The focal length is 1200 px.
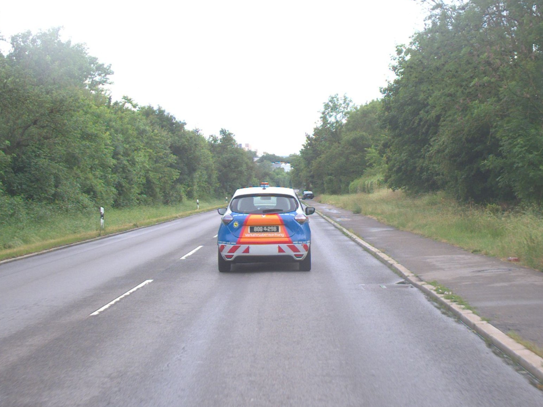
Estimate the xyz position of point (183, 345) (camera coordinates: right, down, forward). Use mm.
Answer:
(-834, 1343, 11411)

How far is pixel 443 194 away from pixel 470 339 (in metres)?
50.3

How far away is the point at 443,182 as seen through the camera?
64.9 metres

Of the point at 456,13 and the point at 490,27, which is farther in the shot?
the point at 456,13

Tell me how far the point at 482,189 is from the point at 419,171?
14213mm

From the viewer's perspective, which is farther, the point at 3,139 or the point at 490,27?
the point at 3,139

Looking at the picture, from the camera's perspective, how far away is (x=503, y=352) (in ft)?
36.3

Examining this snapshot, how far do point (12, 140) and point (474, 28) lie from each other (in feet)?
65.1

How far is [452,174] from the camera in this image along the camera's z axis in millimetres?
60756

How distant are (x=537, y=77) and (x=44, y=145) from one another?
1018 inches

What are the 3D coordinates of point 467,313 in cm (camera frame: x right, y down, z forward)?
(226, 126, 1390)

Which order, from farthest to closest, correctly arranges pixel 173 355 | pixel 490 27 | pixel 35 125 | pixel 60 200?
1. pixel 60 200
2. pixel 35 125
3. pixel 490 27
4. pixel 173 355

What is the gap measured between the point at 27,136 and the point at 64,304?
3540 cm

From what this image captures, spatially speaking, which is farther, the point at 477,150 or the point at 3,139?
the point at 477,150

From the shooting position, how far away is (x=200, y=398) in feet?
27.9

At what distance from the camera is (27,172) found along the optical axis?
54323 mm

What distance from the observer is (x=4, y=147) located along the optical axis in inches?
1817

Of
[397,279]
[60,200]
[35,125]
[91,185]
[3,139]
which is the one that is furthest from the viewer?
[91,185]

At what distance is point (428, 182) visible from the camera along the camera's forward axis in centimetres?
6544

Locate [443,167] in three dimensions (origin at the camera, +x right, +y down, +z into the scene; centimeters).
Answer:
(869, -182, 6063)

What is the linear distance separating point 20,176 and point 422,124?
2297 cm

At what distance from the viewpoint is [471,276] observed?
1873 cm

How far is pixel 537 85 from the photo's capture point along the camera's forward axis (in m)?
37.8
